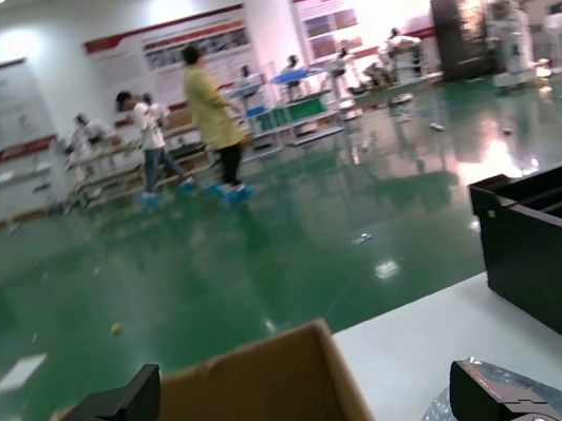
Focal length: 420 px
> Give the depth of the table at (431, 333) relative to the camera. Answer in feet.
1.8
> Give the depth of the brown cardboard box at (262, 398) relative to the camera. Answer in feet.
1.2
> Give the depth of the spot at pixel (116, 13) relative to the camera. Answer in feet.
20.5
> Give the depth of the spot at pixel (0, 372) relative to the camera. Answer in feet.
8.0
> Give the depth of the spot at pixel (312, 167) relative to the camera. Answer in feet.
15.9
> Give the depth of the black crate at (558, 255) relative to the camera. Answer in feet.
1.4
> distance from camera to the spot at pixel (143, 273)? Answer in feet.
10.7
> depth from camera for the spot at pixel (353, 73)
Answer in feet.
20.9
